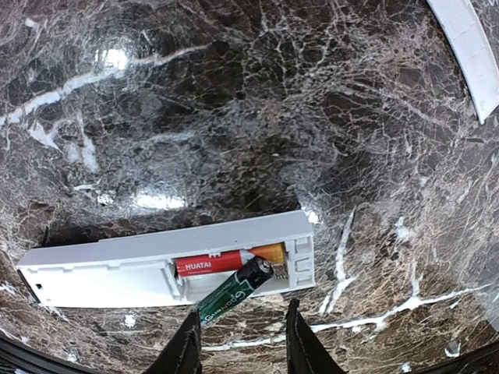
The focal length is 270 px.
**how far is the dark green battery @ [257, 272] in front of gripper along the direction its pointing**
0.4 in

**left/right distance from the fingertips to the dark green battery @ [257, 272]**
Right 0.2 in

**What is the current distance between the fingertips and the red battery @ [232, 260]?**
1.0 in

**In the wrist camera, up or down from the end effector centerline, how far is the dark green battery @ [257, 272]?**
Up 0.8 in

